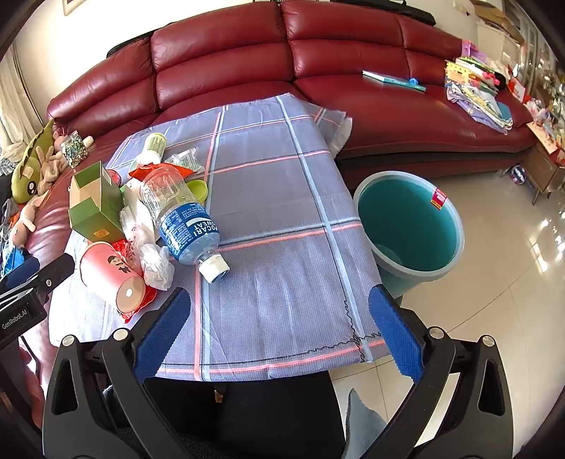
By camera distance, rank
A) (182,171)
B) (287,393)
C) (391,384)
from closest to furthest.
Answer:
1. (287,393)
2. (182,171)
3. (391,384)

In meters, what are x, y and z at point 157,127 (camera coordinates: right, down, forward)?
(-0.404, -0.330, 0.582)

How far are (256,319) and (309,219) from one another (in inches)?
5.69

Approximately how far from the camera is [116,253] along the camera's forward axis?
0.752ft

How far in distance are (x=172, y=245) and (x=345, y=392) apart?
25.30 inches

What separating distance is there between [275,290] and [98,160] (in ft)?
2.751

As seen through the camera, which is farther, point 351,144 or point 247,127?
point 351,144

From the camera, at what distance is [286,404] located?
19.1 centimetres

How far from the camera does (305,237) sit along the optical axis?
0.270m

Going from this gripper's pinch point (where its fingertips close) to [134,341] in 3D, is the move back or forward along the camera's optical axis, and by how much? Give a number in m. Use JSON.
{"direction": "back", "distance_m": 0.069}

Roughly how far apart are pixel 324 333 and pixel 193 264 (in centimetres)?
16.4

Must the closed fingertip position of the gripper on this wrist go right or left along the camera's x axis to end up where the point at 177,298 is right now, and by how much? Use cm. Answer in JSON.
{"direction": "left", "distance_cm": 5.1}

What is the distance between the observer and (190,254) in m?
0.222

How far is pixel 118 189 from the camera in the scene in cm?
30.1

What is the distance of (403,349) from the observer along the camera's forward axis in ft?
0.217

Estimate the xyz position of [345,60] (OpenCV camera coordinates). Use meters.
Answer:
(0.341, -0.862, 0.836)

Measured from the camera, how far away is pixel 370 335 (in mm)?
188

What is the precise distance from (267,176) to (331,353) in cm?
27.1

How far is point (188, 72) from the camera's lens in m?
0.809

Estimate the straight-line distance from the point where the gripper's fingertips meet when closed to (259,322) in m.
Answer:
0.108

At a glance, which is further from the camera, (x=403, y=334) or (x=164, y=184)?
(x=164, y=184)

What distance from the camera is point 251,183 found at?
1.113 feet

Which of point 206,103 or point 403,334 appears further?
point 206,103

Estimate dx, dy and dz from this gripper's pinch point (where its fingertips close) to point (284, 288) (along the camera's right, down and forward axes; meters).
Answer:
(0.004, 0.031, 0.105)

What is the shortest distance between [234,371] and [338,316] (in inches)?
4.79

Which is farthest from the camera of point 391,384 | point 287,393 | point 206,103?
point 206,103

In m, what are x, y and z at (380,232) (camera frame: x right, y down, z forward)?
(0.264, 0.012, 0.528)
